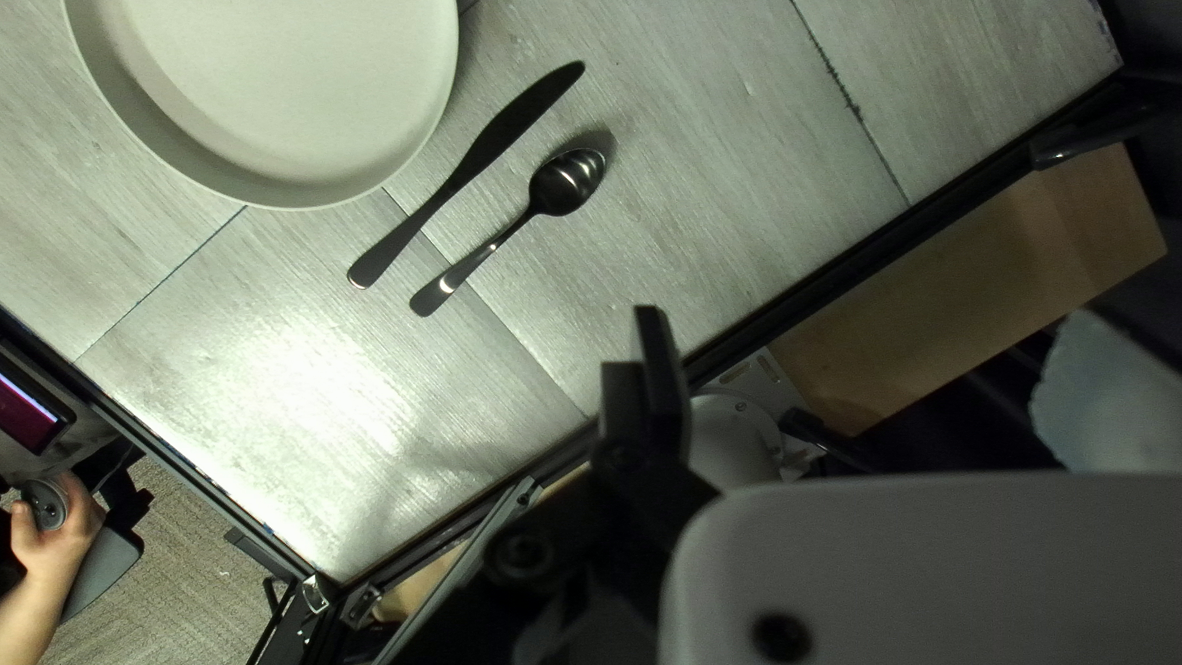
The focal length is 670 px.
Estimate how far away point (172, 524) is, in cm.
181.9
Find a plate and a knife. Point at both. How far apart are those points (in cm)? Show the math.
Plate: pixel (277, 93), depth ≈ 46.7 cm
Knife: pixel (535, 100), depth ≈ 47.3 cm
Difference across the image ≈ 18.1 cm
Depth difference = 47.3 − 46.7 = 0.6 cm
Distance = √(difference across the image² + depth difference²) = √(18.1² + 0.6²) = 18.1 cm
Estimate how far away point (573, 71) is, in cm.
46.6
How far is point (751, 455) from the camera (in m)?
0.49
